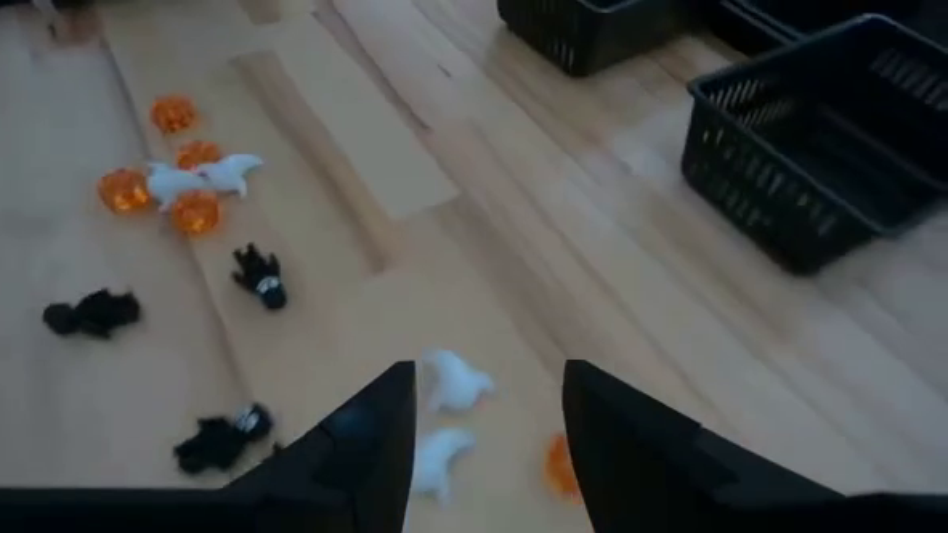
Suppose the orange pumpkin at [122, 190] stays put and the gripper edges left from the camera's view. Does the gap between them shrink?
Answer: yes
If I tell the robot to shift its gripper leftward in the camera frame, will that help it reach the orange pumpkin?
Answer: yes
